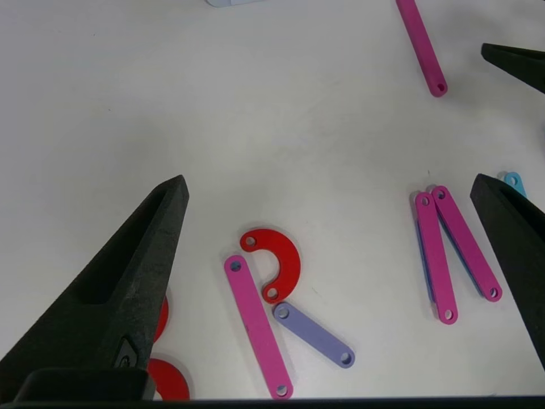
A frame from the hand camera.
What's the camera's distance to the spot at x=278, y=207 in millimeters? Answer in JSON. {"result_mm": 349}
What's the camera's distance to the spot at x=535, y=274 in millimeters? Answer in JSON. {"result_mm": 88}
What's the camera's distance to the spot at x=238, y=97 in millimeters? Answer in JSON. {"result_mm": 364}
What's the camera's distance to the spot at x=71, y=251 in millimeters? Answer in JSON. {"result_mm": 322}
